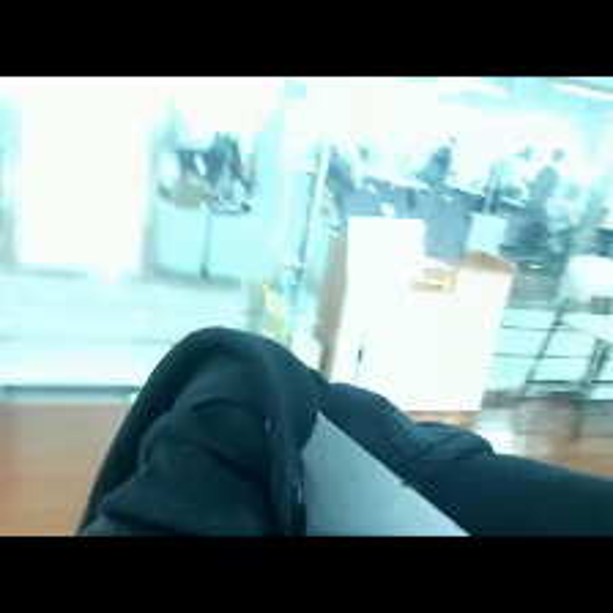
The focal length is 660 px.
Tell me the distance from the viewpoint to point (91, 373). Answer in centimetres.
230.3 cm

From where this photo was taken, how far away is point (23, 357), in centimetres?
222.4 cm

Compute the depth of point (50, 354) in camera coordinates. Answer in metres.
2.252 m

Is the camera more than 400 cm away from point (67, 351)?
no

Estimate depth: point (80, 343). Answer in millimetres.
2270 mm

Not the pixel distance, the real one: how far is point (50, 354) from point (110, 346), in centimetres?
20.1 cm

